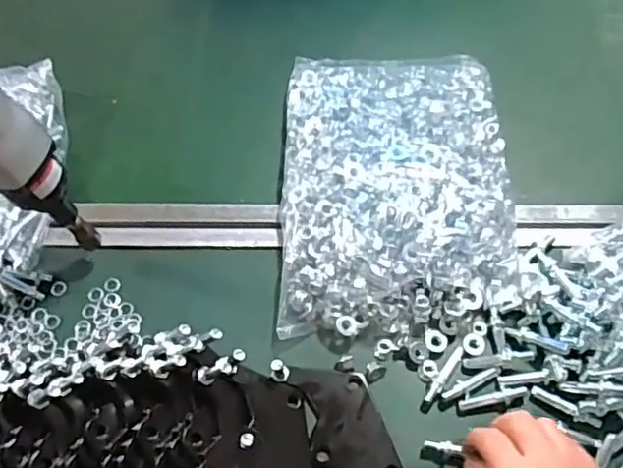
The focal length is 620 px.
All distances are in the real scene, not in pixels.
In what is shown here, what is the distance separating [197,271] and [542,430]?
11.36 inches

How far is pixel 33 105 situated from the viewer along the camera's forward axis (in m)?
0.585

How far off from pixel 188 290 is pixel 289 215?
0.105m

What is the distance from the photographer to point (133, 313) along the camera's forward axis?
0.499 meters

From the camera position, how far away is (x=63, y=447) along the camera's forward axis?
16.60 inches

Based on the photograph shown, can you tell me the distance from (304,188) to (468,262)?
0.468 feet

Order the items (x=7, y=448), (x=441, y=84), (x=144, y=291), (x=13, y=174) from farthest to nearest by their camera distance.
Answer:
(x=441, y=84), (x=144, y=291), (x=7, y=448), (x=13, y=174)

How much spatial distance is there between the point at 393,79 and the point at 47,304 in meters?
0.360

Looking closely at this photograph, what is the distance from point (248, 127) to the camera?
585 millimetres

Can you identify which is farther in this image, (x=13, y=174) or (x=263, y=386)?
(x=263, y=386)

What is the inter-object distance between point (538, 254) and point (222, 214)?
264 millimetres

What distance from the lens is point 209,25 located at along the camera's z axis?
0.640m

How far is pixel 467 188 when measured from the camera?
0.487 m

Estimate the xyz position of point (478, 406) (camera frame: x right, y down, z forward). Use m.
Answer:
(0.122, 0.127, 0.452)

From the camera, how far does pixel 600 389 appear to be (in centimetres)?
44.1

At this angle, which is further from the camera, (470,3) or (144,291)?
(470,3)

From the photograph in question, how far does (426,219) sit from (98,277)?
272mm

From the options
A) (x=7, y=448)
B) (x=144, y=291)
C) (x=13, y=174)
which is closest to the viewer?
(x=13, y=174)

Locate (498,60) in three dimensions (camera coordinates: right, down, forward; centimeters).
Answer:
(19.6, -18.2, 64.6)

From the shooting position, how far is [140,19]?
0.639 metres

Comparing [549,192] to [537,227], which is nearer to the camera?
[537,227]

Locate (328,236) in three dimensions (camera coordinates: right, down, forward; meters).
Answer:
(0.013, 0.002, 0.483)

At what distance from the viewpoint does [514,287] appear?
484 millimetres
